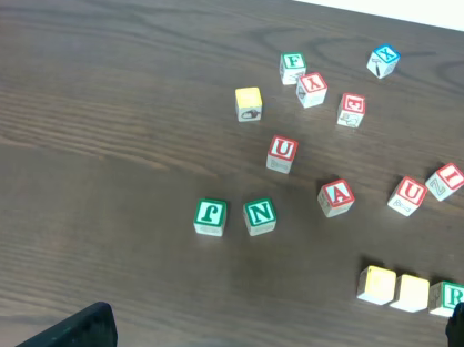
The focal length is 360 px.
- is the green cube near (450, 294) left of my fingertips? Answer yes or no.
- No
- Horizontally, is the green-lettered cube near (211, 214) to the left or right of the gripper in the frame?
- Left
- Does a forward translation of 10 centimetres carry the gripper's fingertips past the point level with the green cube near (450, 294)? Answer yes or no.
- No
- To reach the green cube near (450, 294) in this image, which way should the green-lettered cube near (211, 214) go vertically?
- Down
